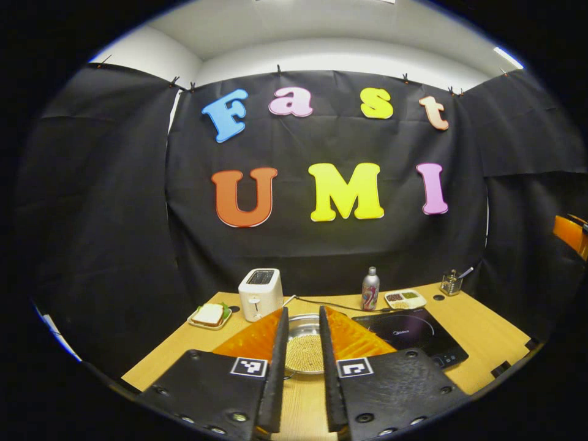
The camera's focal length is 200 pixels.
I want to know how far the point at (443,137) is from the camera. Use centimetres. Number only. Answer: 77
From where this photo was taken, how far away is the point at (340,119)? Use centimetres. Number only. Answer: 89
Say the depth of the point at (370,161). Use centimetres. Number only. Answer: 88
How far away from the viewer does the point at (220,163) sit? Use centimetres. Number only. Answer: 89
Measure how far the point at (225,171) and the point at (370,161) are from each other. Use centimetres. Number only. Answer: 72
